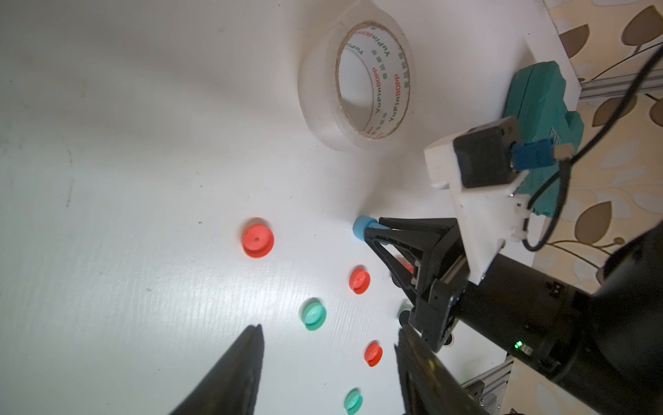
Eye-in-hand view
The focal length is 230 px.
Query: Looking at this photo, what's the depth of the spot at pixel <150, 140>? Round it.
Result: 15 centimetres.
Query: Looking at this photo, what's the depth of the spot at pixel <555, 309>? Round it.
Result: 15 centimetres.
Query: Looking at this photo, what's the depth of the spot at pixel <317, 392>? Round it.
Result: 27 centimetres.
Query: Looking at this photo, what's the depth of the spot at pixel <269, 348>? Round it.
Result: 23 centimetres.
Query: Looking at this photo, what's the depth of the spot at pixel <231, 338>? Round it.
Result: 20 centimetres.
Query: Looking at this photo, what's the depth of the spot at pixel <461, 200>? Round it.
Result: 16 centimetres.
